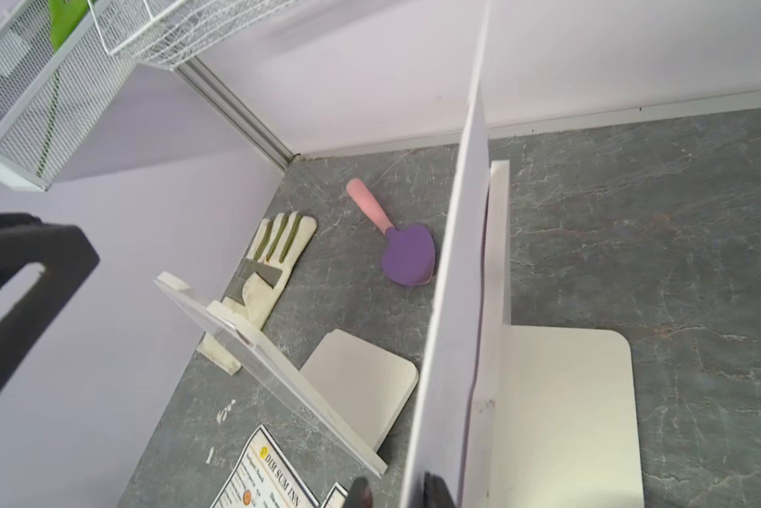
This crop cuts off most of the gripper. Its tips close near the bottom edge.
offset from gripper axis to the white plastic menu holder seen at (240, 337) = left 100 mm, down 51 mm
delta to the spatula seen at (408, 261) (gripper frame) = right 15 mm, down 97 mm, forward 365 mm
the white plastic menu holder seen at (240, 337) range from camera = 247 mm
